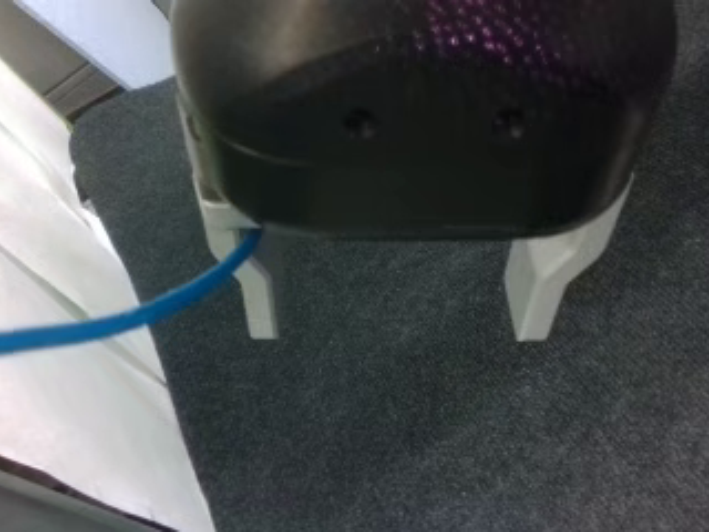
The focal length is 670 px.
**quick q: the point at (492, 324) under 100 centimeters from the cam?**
yes

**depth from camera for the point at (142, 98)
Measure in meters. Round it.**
0.87

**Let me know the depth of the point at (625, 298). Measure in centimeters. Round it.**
51

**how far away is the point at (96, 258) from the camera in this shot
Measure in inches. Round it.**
27

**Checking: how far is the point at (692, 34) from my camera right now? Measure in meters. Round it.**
0.63

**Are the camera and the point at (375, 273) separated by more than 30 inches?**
no

